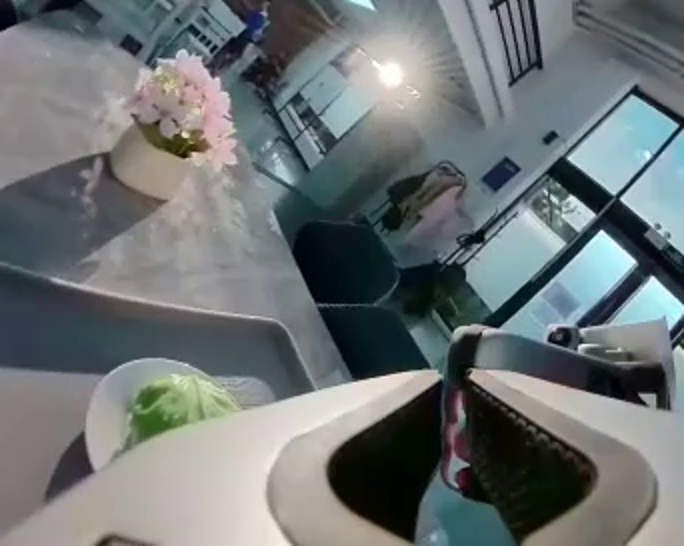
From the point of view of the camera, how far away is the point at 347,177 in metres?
4.17

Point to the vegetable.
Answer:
(177, 405)

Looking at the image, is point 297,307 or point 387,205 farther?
point 387,205

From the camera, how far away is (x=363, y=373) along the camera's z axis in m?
0.57

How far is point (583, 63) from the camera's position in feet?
8.66

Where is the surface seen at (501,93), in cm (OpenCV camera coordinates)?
(183.3, -223.6, 294.4)

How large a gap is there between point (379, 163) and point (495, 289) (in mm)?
2284

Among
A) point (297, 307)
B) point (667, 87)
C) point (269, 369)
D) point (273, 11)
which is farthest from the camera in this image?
point (273, 11)

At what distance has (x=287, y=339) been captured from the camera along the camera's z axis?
0.46 metres

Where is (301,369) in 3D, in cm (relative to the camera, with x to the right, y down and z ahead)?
(-5.9, 13.1, 43.4)

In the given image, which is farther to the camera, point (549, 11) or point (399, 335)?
point (549, 11)

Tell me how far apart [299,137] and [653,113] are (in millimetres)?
5689

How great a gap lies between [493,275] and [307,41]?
17.957ft

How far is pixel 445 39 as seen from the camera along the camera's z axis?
2459mm

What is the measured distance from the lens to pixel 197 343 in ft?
1.19

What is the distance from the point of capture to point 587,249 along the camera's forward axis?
2.66 m

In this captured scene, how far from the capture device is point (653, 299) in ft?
6.98

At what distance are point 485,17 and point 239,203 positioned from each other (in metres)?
3.10
